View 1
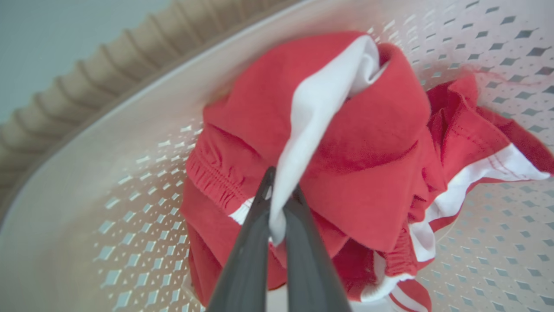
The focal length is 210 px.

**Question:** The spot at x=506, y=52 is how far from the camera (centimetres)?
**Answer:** 11.9

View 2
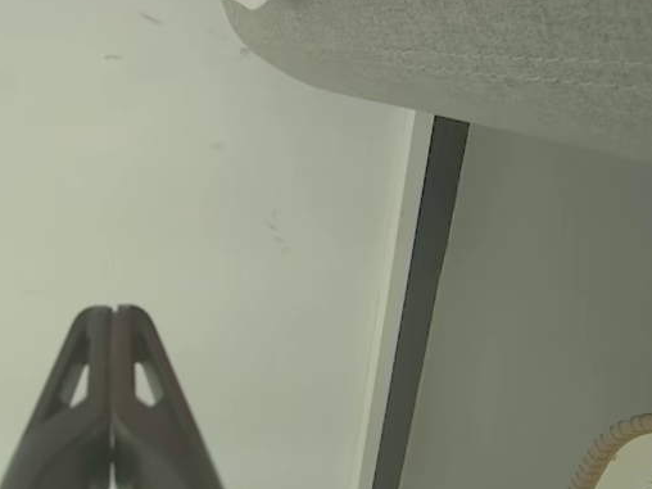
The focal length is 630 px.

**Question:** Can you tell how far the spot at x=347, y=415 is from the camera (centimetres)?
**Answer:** 82.7

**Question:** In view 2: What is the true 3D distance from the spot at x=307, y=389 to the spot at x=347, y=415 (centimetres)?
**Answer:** 7.3

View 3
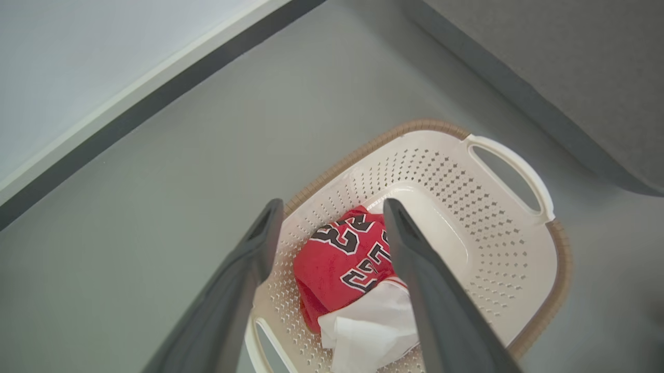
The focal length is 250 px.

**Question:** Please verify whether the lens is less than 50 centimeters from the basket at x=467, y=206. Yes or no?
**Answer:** yes

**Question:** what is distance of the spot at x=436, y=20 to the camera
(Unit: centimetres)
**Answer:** 36.5

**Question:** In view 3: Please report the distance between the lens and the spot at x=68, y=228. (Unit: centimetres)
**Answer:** 40.6

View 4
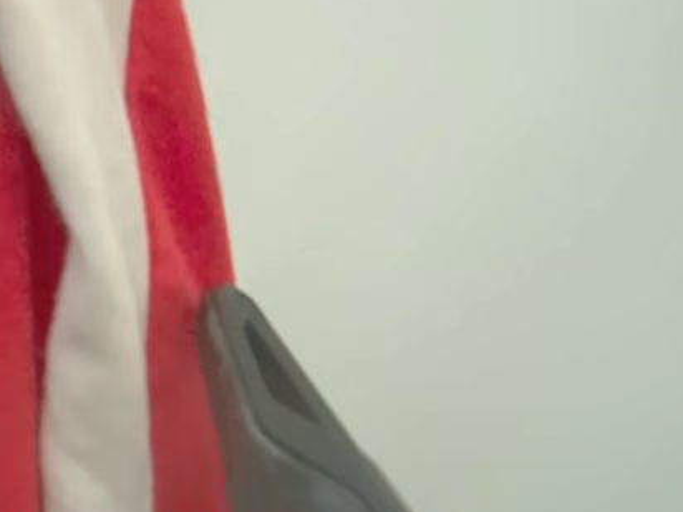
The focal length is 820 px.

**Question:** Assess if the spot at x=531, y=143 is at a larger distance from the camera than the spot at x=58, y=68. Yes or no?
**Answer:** yes

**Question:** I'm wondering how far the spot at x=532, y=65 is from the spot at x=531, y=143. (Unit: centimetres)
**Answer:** 5.5

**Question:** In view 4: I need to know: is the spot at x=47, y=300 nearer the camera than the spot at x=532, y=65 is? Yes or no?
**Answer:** yes

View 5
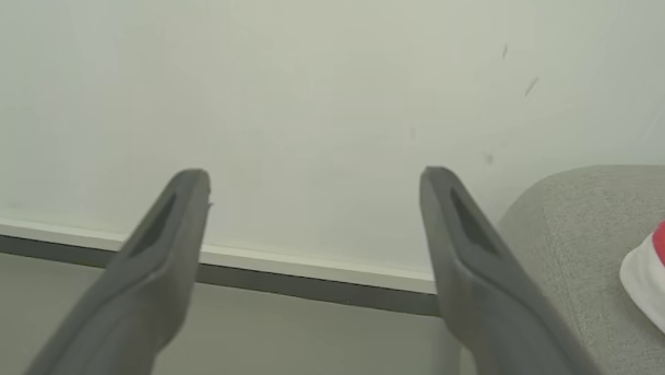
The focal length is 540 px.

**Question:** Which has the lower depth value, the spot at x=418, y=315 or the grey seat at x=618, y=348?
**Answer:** grey seat at x=618, y=348

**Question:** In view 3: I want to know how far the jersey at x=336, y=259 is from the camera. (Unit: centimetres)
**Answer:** 32.6

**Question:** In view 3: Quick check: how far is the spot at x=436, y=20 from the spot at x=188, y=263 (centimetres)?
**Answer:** 53.8

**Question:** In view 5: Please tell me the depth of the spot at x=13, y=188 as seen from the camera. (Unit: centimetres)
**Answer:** 79.1

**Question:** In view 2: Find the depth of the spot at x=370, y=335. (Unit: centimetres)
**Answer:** 79.2

